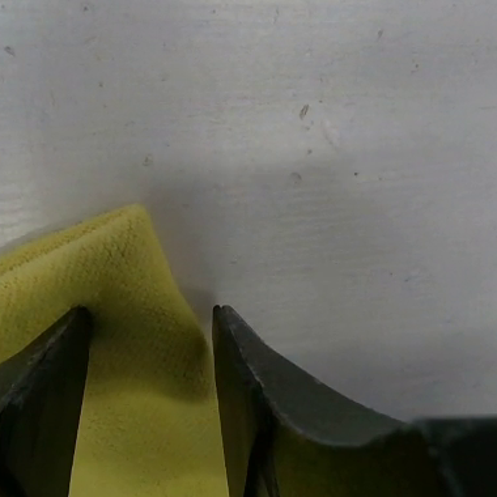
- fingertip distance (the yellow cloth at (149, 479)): 0.066 m
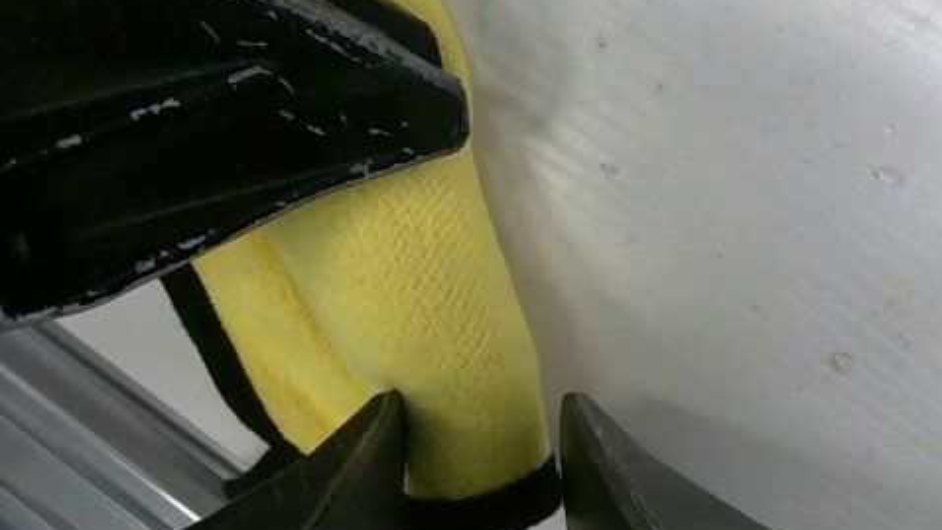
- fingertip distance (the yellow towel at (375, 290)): 0.031 m
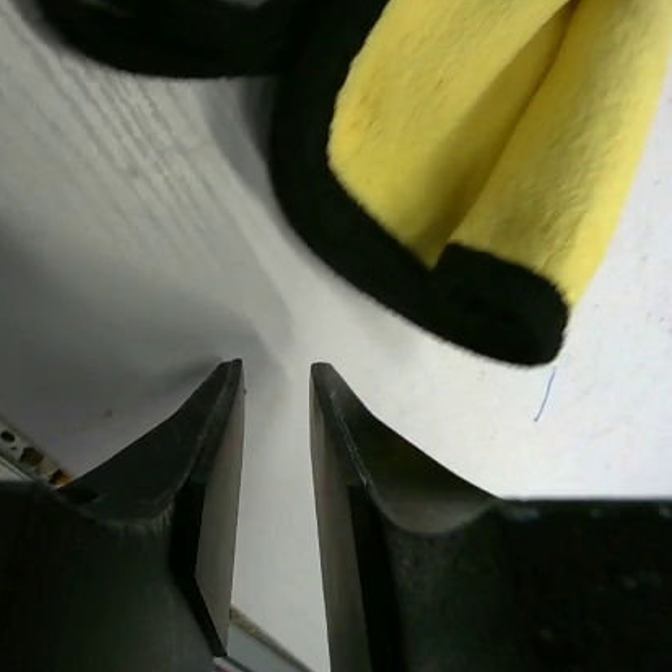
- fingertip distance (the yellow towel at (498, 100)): 0.083 m
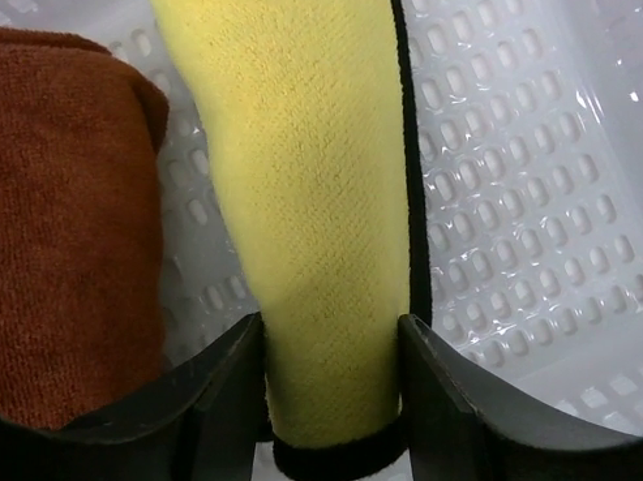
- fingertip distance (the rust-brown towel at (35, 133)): 0.095 m
